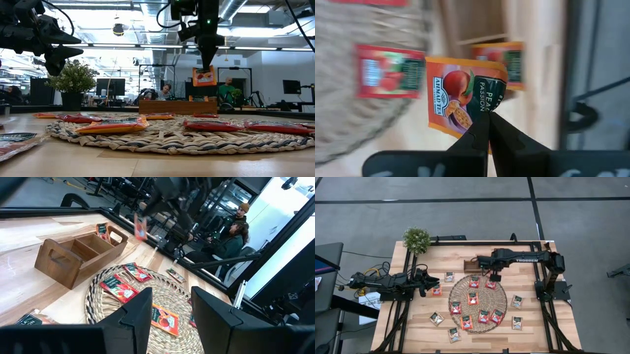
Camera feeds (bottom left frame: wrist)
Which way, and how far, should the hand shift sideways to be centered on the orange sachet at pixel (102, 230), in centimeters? left 17.2 cm
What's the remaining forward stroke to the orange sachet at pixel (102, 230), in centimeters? 36.8 cm
